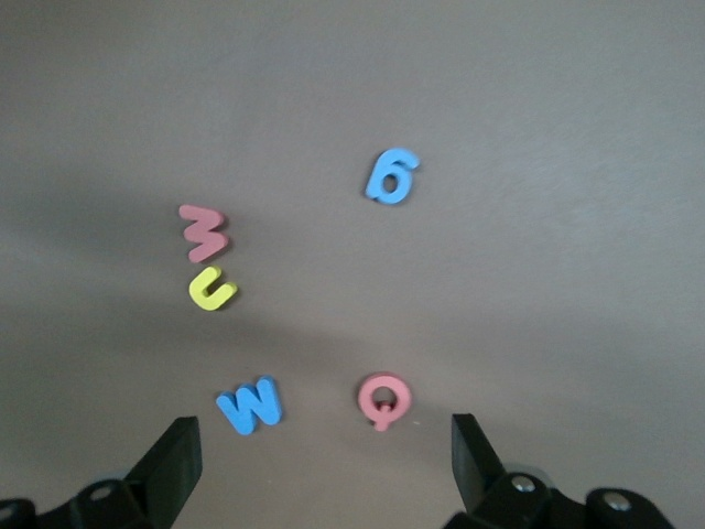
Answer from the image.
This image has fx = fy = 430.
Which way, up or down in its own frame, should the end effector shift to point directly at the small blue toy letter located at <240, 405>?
down
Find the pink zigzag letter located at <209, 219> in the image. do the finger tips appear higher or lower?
lower
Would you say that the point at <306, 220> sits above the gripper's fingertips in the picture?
yes
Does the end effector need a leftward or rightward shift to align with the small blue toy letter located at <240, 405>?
left
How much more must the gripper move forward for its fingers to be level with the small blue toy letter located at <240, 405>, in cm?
11.0 cm
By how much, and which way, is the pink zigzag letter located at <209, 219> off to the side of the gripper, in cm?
left 7.7 cm
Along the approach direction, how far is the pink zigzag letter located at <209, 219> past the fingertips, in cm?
10.6 cm
